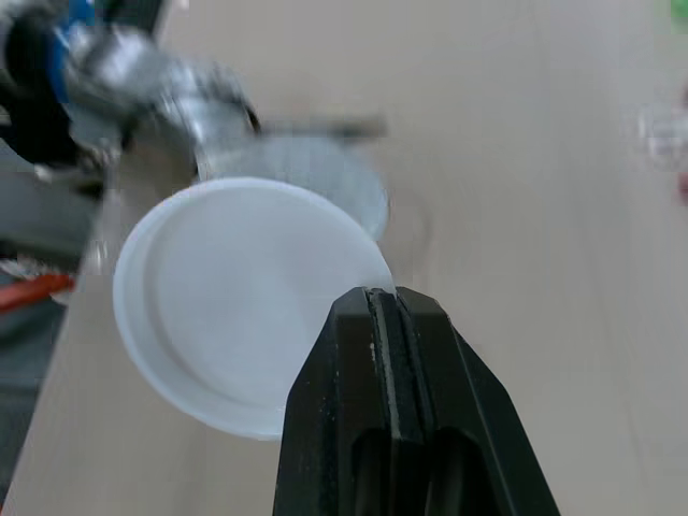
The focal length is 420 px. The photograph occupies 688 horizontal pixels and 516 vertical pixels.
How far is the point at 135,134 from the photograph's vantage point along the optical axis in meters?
0.301

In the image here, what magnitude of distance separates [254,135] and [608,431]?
0.998 ft

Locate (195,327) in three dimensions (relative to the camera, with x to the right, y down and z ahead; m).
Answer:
(-0.040, 0.018, 0.112)

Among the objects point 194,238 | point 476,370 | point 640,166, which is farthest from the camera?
point 640,166

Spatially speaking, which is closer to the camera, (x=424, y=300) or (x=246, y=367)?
(x=424, y=300)

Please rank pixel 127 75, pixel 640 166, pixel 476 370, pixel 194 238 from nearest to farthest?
1. pixel 476 370
2. pixel 194 238
3. pixel 127 75
4. pixel 640 166

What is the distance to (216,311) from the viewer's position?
0.367 feet

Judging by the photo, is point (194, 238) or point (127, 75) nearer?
point (194, 238)

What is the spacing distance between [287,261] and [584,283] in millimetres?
288

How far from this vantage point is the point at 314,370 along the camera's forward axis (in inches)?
2.67

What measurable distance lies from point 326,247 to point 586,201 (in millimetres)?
327

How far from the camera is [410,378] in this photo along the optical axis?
64 millimetres

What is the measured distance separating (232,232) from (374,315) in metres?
0.048

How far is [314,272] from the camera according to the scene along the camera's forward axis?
0.108 metres

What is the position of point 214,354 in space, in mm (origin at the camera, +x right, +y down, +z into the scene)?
(-36, 25, 113)

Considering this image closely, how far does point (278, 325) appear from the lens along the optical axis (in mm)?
113

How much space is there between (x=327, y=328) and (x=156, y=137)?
0.872ft

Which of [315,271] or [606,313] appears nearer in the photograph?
[315,271]

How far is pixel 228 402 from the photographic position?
113 mm

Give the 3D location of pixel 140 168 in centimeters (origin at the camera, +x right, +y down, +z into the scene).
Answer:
(-15.6, -7.1, 31.6)

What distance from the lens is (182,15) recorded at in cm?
38.6

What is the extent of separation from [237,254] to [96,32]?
276 millimetres

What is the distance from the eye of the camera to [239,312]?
112mm
